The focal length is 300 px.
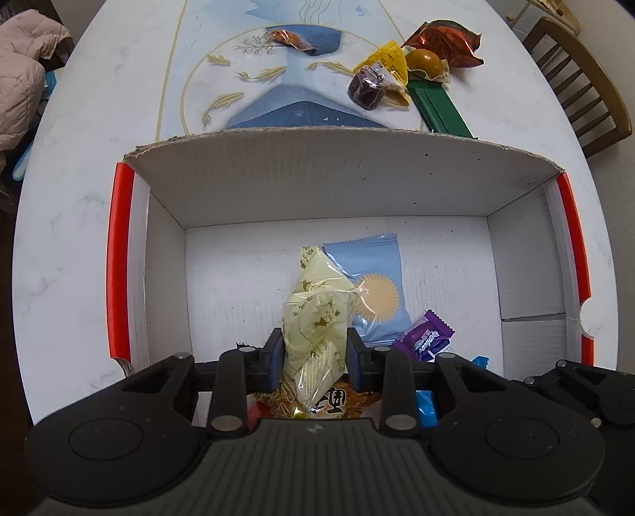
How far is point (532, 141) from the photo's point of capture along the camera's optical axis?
0.952 ft

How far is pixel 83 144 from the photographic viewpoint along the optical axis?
224mm

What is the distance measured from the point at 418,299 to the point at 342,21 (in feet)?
1.17

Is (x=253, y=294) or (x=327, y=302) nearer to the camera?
(x=327, y=302)

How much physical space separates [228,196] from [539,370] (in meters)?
0.27

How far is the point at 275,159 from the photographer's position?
0.15 m

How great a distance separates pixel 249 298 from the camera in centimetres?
21.6

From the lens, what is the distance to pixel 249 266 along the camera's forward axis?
22.0 cm

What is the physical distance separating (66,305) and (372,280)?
0.27 metres

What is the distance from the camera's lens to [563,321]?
0.519 feet

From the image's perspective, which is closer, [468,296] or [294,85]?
[468,296]

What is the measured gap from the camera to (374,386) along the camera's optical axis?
0.10m

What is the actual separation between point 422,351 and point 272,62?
1.026 feet

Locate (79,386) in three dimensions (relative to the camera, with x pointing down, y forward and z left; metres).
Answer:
(0.108, 0.185, 0.208)

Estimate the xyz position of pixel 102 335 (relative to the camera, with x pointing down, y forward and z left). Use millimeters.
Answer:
(59, 198, 177)

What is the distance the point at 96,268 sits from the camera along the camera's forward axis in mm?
207

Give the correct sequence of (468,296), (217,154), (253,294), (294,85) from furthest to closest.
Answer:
(294,85), (468,296), (253,294), (217,154)

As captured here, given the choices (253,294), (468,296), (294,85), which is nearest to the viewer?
(253,294)

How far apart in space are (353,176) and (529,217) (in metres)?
0.15

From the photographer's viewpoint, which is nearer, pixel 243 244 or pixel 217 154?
pixel 217 154

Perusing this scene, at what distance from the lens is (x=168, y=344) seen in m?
0.16

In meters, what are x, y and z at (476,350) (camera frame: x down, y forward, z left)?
(0.076, 0.229, -0.144)

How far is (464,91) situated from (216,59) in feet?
0.97
